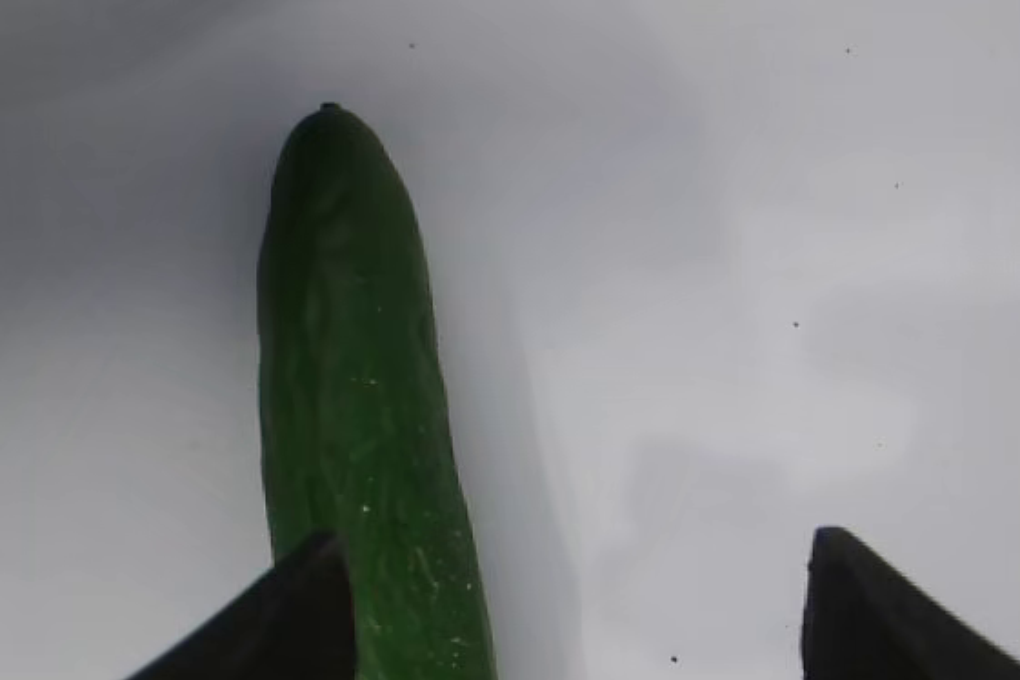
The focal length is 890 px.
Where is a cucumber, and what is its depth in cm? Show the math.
Position in the image: (373, 511)
Endpoints: (265, 512), (459, 478)
Apparent size = √((459 − 265)² + (512 − 478)²) = 197 px
Actual size ≈ 3.9 cm
Depth = focal length × actual size ÷ apparent size = 890 × 3.9 ÷ 197 = 17.6 cm
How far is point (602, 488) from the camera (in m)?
0.234
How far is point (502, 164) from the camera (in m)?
0.223
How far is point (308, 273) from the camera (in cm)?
16.8
